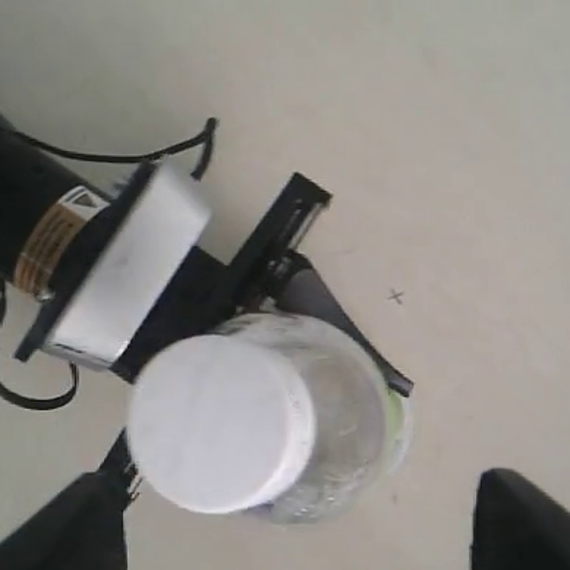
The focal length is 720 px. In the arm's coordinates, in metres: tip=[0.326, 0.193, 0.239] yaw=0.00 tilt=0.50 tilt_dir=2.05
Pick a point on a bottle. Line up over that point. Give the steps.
Bottle: pixel (267, 416)
Where the gripper would land: (371, 465)
Error right in the picture ≈ -0.014 m
Error up in the picture ≈ 0.017 m
Picture right, in the arm's axes = (cos(yaw), sin(yaw)) = (cos(0.00), sin(0.00)) = (1.000, 0.000)
Picture up, in the arm's axes = (-sin(yaw), cos(yaw)) = (0.000, 1.000)
Move = error right × picture right + error up × picture up = -0.014 × (1.000, 0.000) + 0.017 × (0.000, 1.000) = (-0.014, 0.017) m
New position = tip + move = (0.326, 0.193) + (-0.014, 0.017) = (0.312, 0.210) m
Distance to move = √((-0.014)² + 0.017²) = 0.022 m
Lined up already (within 0.02 m)? 0.022 ≥ 0.02, so no
